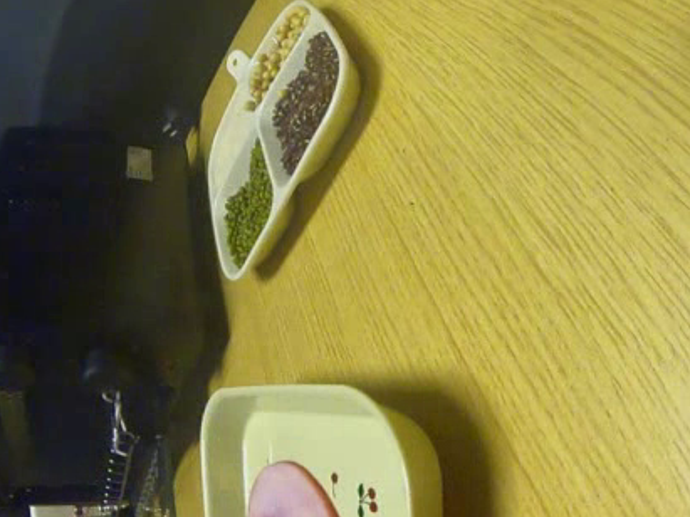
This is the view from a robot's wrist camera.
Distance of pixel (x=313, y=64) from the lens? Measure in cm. 25.9 cm, roughly.
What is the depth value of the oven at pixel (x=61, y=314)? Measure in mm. Roughly 295 mm.
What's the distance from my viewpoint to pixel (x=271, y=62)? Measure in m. It's 0.306 m away.
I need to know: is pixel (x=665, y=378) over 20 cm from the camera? no
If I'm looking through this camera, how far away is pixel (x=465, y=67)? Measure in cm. Roughly 17.8 cm from the viewpoint.
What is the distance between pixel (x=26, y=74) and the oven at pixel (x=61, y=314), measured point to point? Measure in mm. I get 316 mm.
